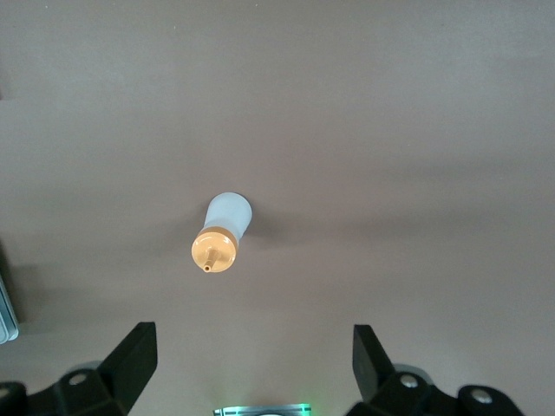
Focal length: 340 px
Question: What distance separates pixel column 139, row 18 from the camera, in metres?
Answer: 0.464

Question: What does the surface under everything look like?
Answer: A plain, smooth greyish surface

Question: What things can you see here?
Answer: A squeeze bottle, black gripper fingers, and parts of two bluish objects at the edges

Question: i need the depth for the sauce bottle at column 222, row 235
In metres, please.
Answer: 0.394

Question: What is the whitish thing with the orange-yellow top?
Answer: A squeeze bottle with a nozzle cap

